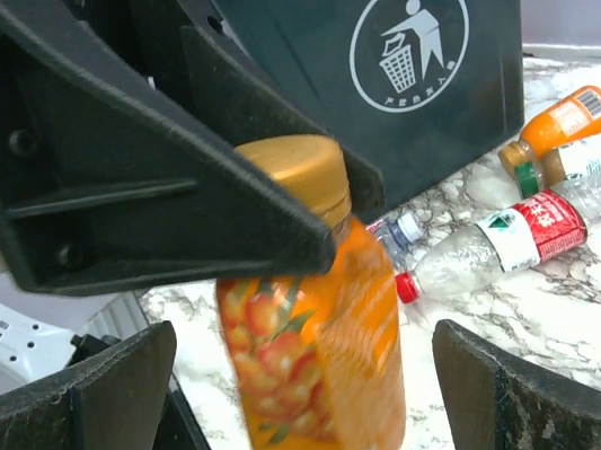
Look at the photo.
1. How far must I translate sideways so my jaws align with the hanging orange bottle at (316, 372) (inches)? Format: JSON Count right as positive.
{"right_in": 0.2}
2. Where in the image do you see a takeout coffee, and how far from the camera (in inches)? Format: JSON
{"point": null, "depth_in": null}
